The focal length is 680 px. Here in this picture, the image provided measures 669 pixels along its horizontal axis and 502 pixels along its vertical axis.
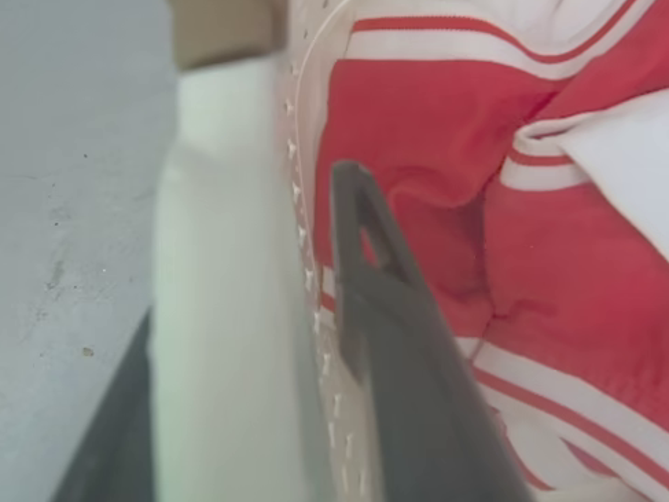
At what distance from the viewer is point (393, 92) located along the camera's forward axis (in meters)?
0.20

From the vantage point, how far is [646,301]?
7.81 inches

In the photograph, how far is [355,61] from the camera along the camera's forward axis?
7.64 inches

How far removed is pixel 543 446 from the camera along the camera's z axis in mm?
218

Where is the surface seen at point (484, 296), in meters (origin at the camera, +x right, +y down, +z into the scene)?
(0.046, 0.013, 0.214)

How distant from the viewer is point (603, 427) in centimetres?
20.6

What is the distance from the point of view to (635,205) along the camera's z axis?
0.611 ft

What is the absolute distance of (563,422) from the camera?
0.21 metres

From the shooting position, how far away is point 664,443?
0.659 feet

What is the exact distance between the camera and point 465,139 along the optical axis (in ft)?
0.64
